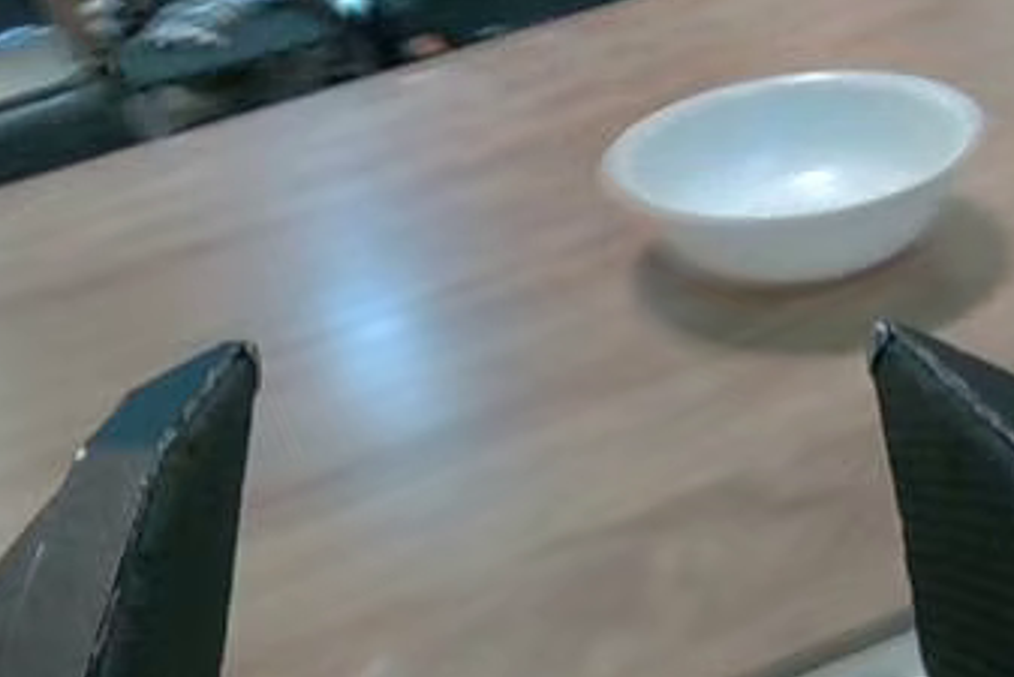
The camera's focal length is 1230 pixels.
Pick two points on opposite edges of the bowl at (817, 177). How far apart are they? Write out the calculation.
True span ≈ 12.9 cm
Edge pixels: (606, 177), (952, 177)
Span in the image = 952 - 606 = 346 px
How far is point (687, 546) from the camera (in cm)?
33.9
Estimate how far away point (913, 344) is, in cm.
10.3
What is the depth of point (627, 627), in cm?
31.6
